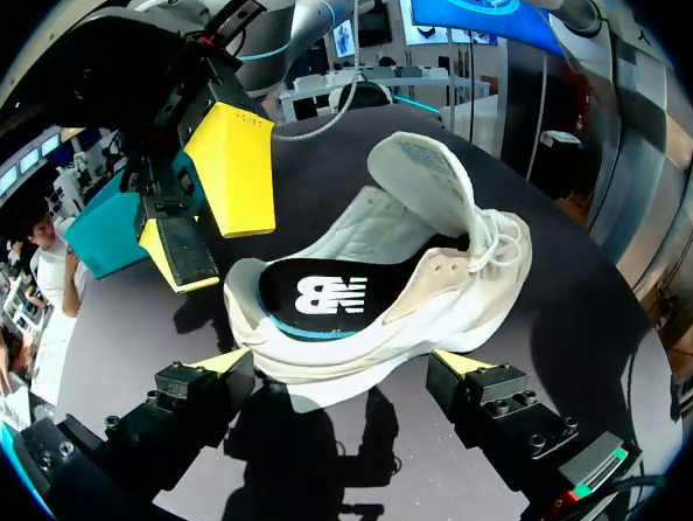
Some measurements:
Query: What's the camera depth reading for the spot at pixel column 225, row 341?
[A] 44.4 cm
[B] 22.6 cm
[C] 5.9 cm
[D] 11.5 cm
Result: [B]
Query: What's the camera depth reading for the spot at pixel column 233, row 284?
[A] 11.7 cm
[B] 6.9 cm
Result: [A]
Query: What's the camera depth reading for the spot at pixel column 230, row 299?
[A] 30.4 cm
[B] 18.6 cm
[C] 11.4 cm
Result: [C]
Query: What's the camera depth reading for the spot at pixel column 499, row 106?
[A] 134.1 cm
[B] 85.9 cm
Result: [A]
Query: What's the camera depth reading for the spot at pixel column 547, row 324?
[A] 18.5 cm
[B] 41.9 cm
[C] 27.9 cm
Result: [A]
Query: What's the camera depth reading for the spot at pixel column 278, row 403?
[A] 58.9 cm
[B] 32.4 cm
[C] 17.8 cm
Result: [C]
